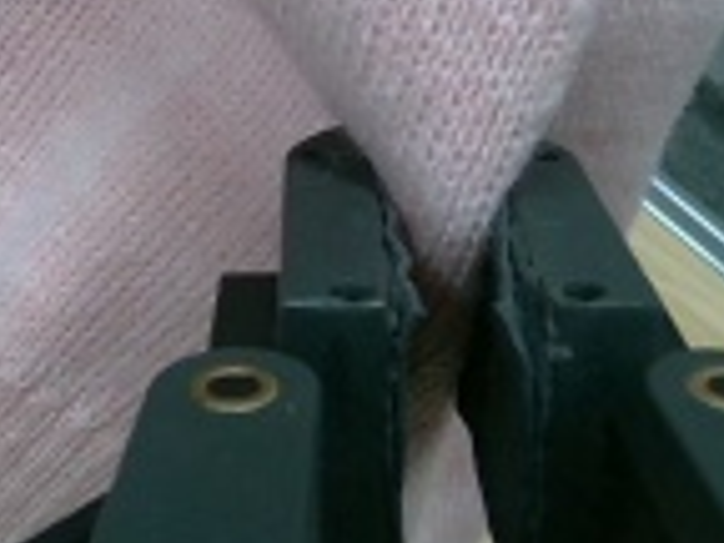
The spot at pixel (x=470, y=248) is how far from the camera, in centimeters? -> 10 cm
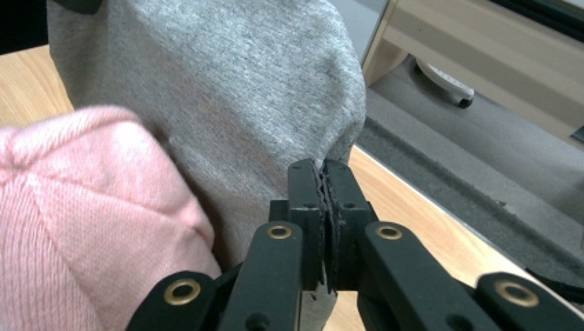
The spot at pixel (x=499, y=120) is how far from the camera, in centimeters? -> 161 cm
